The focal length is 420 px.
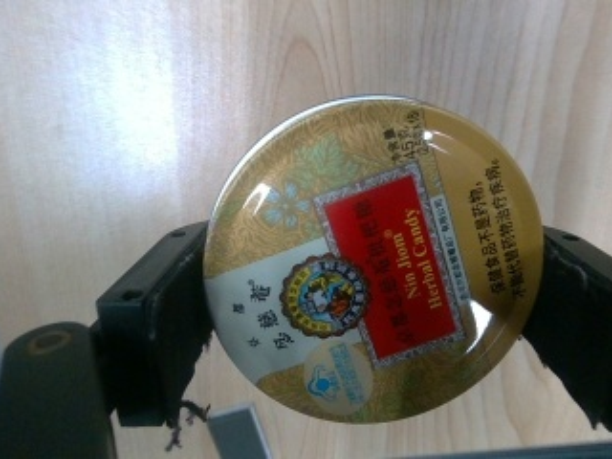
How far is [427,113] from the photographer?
0.240 feet

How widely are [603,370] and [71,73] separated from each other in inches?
6.87

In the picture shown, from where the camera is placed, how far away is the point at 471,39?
6.08 inches

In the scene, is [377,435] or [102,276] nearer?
[102,276]

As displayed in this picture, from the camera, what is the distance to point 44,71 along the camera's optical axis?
14.8cm

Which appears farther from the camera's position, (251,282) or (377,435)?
(377,435)

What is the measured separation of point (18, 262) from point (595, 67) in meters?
0.24

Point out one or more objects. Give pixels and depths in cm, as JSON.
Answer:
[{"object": "round candy tin", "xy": [375, 259], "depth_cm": 7.9}]

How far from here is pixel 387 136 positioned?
0.07 metres

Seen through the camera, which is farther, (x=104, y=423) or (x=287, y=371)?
(x=287, y=371)

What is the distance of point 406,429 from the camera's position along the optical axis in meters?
0.21

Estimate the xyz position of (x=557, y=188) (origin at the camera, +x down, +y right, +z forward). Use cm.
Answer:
(-1.8, 11.0, 17.5)

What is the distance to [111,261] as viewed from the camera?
171 mm

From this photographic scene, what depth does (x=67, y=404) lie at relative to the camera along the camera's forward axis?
0.05 m

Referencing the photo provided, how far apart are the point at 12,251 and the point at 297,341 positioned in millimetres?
141

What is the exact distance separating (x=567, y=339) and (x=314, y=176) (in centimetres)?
5.9

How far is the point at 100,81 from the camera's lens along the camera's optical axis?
0.15 m

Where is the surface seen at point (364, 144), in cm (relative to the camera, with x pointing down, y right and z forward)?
(-1.5, 1.0, 7.4)
